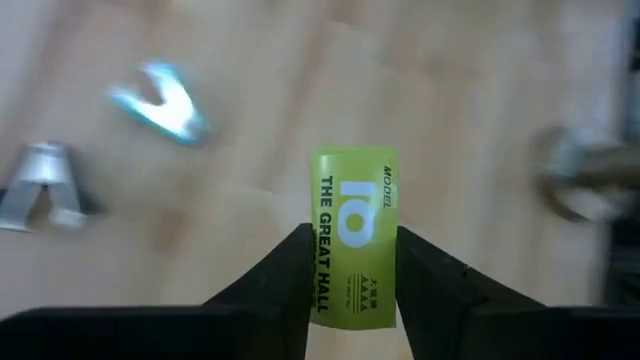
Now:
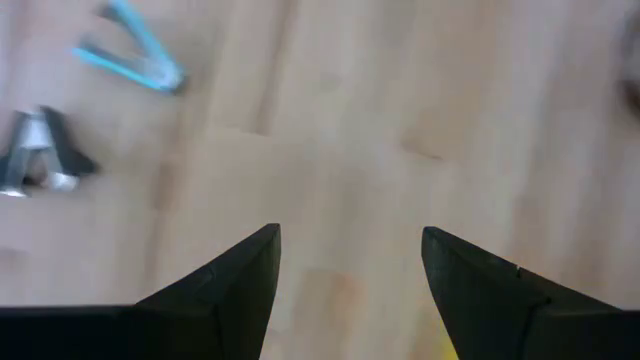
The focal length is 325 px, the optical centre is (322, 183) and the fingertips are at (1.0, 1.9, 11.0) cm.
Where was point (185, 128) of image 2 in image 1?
[200, 179]
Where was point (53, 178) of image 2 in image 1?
[59, 215]
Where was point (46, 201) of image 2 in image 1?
[45, 238]
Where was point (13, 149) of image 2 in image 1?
[12, 182]
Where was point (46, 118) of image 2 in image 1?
[61, 155]
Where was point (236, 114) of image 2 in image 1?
[251, 171]
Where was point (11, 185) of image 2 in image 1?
[9, 219]
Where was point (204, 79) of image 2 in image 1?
[225, 135]
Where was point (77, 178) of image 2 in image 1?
[85, 216]
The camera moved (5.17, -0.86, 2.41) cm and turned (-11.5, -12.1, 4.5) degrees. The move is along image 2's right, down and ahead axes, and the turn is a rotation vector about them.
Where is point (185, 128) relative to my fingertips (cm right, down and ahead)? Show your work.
Same point in image 1: (200, 179)
Lens distortion: small
Without the rotation = (200, 179) rotated by (11.5, 12.1, -4.5) degrees = (270, 121)
Disparity in x = 270 − 185 = 85 px
Pixels from centre = 270 − 322 = -52 px
Depth = (focal length × move right − pixels from centre × move ahead) ÷ disparity = (325 × 5.17 − (-52) × 2.41) ÷ 85 = (1680.25 − (-125.32)) ÷ 85 = 1805.57 ÷ 85 = 21.2 cm
Right of the camera = (x − centre x) × depth ÷ focal length = (185 − 322) × 21.2 ÷ 325 = -8.9 cm
Down from the camera = (y − centre y) × depth ÷ focal length = (128 − 183) × 21.2 ÷ 325 = -3.6 cm
From the fingertips = (right, down, depth) − fingertips = (-8.9, -3.6, 21.2) − (1.0, 1.9, 11.0) = (-9.9, -5.5, 10.2) cm
If I closed now, would that point be between the fingertips? no
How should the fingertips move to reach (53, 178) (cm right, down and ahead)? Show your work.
Same point in image 1: (59, 215)
Lens distortion: small
Without the rotation = (59, 215) rotated by (11.5, 12.1, -4.5) degrees = (159, 165)
Disparity in x = 159 − 53 = 106 px
Pixels from centre = 159 − 322 = -163 px
Depth = (focal length × move right − pixels from centre × move ahead) ÷ disparity = (325 × 5.17 − (-163) × 2.41) ÷ 106 = (1680.25 − (-392.83)) ÷ 106 = 2073.08 ÷ 106 = 19.6 cm
Right of the camera ≈ -16.5 cm
Down from the camera ≈ -0.3 cm
From the fingertips = (right, down, depth) − fingertips = (-16.5, -0.3, 19.6) − (1.0, 1.9, 11.0) = (-17.5, -2.2, 8.6) cm
If I closed now, would that point be between the fingertips? no
